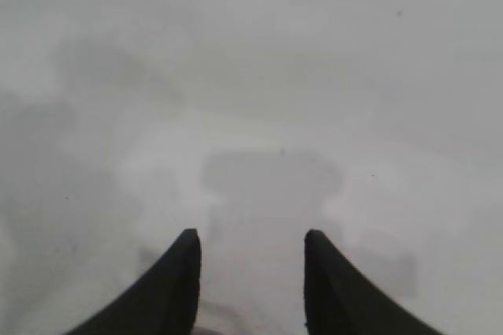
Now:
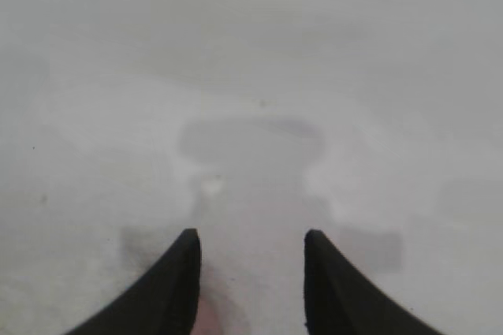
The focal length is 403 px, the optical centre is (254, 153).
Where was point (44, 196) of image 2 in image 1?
[77, 244]
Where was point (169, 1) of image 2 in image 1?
[194, 58]
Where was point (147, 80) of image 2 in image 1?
[175, 130]
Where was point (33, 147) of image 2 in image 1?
[68, 197]
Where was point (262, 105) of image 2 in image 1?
[284, 151]
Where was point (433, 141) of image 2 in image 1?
[455, 184]
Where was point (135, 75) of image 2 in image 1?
[164, 126]
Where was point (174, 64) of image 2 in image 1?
[200, 115]
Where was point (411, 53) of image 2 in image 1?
[428, 99]
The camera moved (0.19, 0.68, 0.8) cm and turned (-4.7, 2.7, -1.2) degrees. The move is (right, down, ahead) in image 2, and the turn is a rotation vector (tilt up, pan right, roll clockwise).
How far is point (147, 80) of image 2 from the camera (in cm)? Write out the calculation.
In image 1: (175, 130)
Lens distortion: small
Corrected for the turn = (175, 130) rotated by (4.7, -2.7, 1.2) degrees = (155, 94)
Disparity in y = 94 - 80 = 14 px
Pixels from centre = 94 - 153 = -59 px
Depth = (focal length * move down - pixels from centre * move ahead) / disparity = (403 * 0.68 - (-59) * 0.8) / 14 = (274.04 - (-47.2)) / 14 = 321.24 / 14 = 22.9 cm
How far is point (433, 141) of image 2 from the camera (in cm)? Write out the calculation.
In image 1: (455, 184)
Lens distortion: small
Corrected for the turn = (455, 184) rotated by (4.7, -2.7, 1.2) degrees = (431, 154)
Disparity in y = 154 - 141 = 13 px
Pixels from centre = 154 - 153 = 1 px
Depth = (focal length * move down - pixels from centre * move ahead) / disparity = (403 * 0.68 - 1 * 0.8) / 13 = (274.04 - 0.8) / 13 = 273.24 / 13 = 21.0 cm
